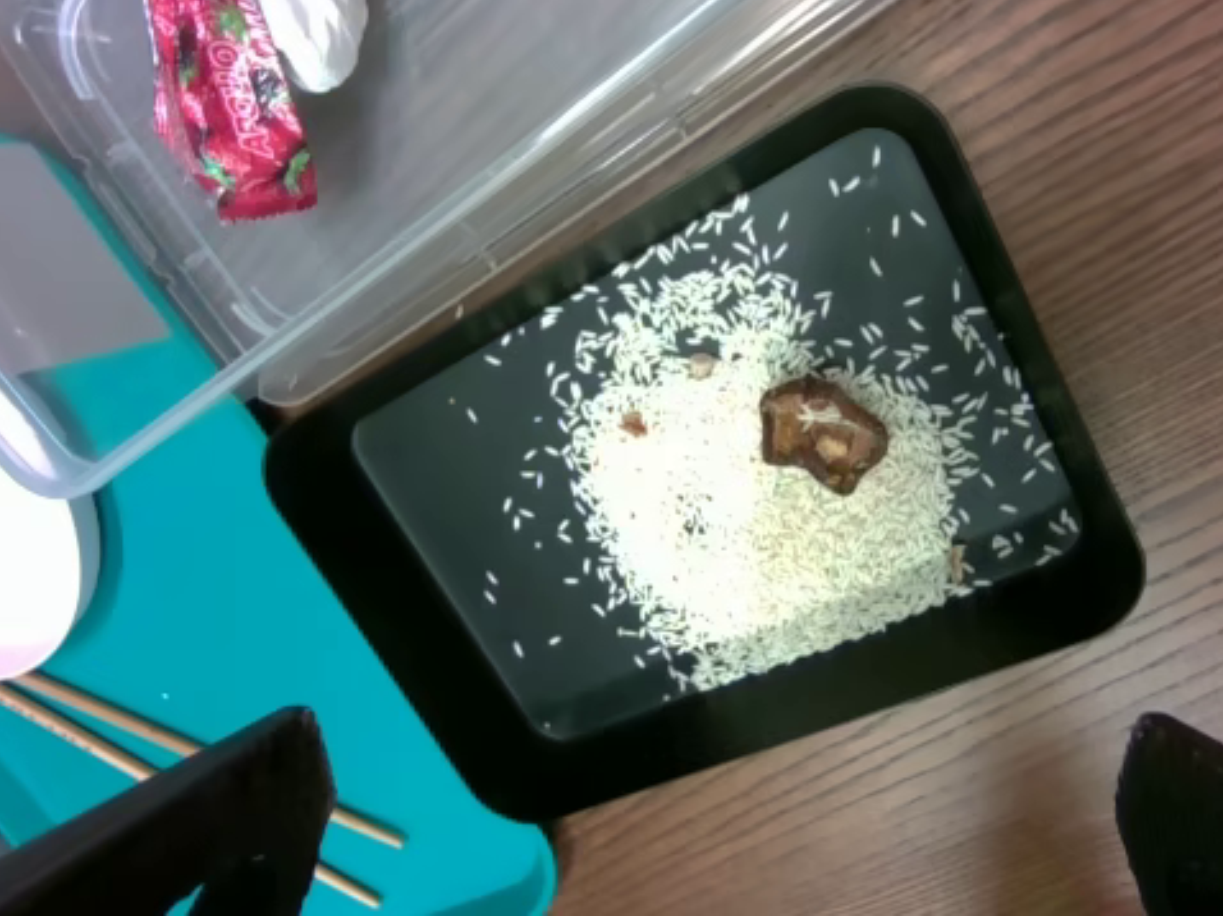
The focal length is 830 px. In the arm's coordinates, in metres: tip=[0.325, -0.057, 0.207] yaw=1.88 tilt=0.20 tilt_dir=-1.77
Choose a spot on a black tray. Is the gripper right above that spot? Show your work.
Black tray: pixel (541, 771)
Spot straight below the gripper: (826, 358)
Offset right in the picture ≈ -0.113 m
Offset up in the picture ≈ -0.184 m
Picture right, in the arm's axes = (cos(yaw), sin(yaw)) = (cos(1.88), sin(1.88)) = (-0.304, 0.953)
Picture up, in the arm's axes = (-sin(yaw), cos(yaw)) = (-0.953, -0.304)
Move = offset right · picture right + offset up · picture up = -0.113 · (-0.304, 0.953) + (-0.184) · (-0.953, -0.304) = (0.210, -0.052) m
Target = tip + move = (0.325, -0.057) + (0.210, -0.052) = (0.535, -0.109) m
Length of the move = √(0.210² + (-0.052)²) = 0.216 m
Lined up (within 0.02 m)? 0.216 ≥ 0.02, so no
